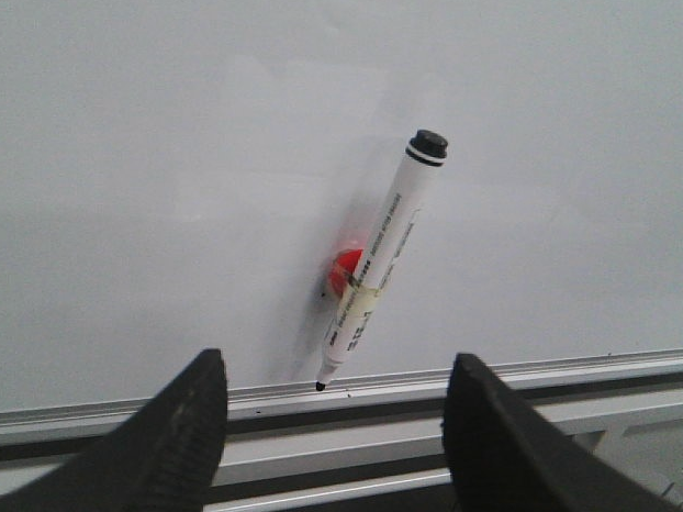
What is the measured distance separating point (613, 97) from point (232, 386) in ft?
0.750

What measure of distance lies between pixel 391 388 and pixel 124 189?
0.186 meters

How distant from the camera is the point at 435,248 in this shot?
0.265m

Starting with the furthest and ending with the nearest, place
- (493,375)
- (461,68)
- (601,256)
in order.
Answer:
(601,256)
(461,68)
(493,375)

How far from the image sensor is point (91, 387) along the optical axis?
26.2 cm

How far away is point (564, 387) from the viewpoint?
0.368m

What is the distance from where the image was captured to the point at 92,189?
8.04 inches

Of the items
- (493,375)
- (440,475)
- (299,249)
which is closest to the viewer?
(493,375)

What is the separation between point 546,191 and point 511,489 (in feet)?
0.669

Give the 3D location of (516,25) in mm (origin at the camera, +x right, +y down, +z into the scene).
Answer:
(67, -88, 207)

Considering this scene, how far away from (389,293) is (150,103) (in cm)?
14.4

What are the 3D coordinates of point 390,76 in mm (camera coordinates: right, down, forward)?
(19, -69, 207)

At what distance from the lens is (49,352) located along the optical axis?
0.243 m

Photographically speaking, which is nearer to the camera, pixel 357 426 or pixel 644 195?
pixel 644 195

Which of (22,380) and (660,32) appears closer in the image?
(660,32)

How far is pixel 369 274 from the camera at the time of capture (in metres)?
0.228

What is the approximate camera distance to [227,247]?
235 millimetres

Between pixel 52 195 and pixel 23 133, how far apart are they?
25 mm

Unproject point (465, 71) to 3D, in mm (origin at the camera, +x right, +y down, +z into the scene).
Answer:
(49, -73, 213)

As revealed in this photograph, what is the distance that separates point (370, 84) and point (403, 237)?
0.203ft

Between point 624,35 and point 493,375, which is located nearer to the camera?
point 493,375

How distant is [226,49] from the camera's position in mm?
186

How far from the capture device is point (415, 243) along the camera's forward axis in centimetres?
26.0
